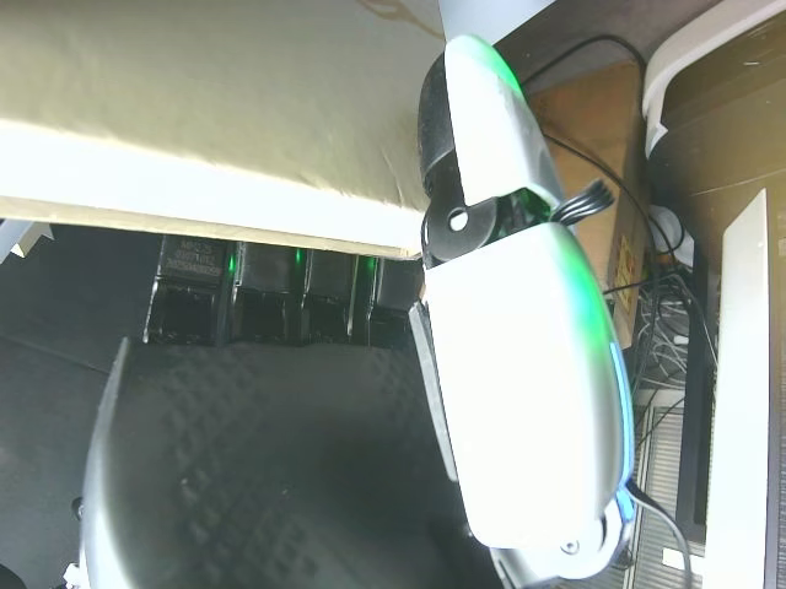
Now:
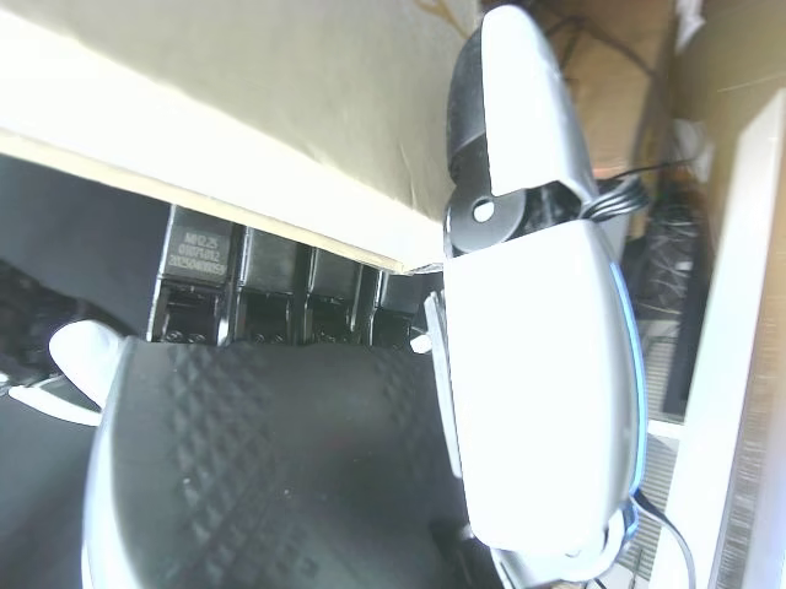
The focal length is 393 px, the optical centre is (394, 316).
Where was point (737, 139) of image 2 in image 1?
[723, 233]
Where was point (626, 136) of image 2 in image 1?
[599, 253]
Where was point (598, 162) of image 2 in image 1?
hidden
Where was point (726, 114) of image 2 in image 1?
[705, 212]
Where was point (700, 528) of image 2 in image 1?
out of view
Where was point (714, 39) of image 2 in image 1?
[682, 143]
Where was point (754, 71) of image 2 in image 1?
[729, 173]
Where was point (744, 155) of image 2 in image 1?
[730, 255]
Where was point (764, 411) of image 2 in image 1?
out of view
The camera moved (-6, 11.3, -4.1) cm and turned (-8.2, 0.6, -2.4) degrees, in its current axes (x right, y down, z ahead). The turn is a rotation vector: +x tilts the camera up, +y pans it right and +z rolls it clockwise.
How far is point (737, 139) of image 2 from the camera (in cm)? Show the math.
Match in image 1: (723, 233)
Lens distortion: too large to triangulate
Depth ~ 64.5 cm
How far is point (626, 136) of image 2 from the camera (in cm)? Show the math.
Match in image 1: (599, 253)
Lens distortion: too large to triangulate
Depth ~ 54.2 cm
